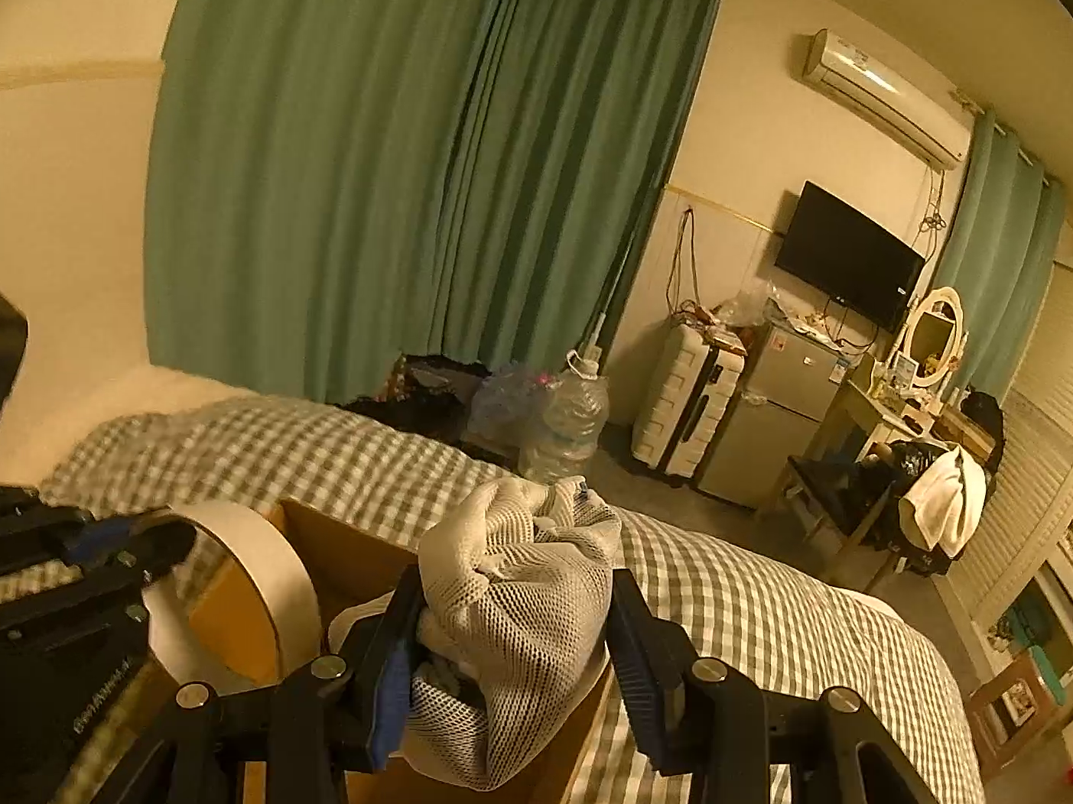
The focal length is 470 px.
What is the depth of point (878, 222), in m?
1.458
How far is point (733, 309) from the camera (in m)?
1.776
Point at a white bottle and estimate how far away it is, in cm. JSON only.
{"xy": [564, 431], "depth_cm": 161.9}
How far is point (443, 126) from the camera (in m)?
1.567
